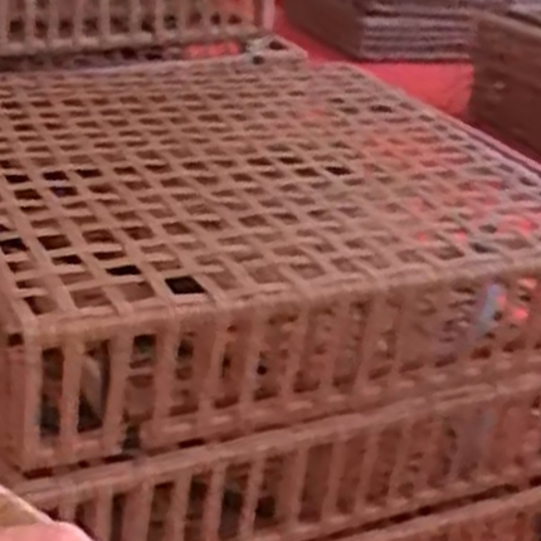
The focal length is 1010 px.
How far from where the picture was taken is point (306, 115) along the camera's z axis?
1226 millimetres

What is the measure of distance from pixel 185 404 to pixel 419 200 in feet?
1.034

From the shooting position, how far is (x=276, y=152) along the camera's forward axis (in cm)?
112.3

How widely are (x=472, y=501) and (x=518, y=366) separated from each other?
17.1 centimetres

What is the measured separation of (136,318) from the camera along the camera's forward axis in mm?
786

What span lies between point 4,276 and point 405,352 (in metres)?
0.411

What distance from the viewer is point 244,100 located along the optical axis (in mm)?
1240

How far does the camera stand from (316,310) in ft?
2.862

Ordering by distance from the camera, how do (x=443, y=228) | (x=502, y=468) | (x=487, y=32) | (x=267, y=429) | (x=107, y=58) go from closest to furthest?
1. (x=267, y=429)
2. (x=443, y=228)
3. (x=502, y=468)
4. (x=107, y=58)
5. (x=487, y=32)

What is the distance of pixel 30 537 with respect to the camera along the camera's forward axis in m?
0.278

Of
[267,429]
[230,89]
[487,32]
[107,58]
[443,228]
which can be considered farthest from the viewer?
[487,32]

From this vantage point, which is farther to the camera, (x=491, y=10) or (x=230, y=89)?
(x=491, y=10)

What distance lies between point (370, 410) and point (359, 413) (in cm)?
1.2

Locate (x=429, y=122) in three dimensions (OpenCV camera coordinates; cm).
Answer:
(19.7, -18.3, 125.0)

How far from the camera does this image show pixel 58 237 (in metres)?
0.886

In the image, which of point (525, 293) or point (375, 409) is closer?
point (375, 409)

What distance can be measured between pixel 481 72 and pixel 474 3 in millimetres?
238

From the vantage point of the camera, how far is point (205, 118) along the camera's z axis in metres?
1.171

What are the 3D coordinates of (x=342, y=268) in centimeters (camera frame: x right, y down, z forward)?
(6.5, -0.2, 91.0)

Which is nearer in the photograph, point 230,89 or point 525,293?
point 525,293

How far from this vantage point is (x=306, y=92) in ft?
4.265

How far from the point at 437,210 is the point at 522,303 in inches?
6.23

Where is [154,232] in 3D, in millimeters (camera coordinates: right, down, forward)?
(-108, -36, 932)
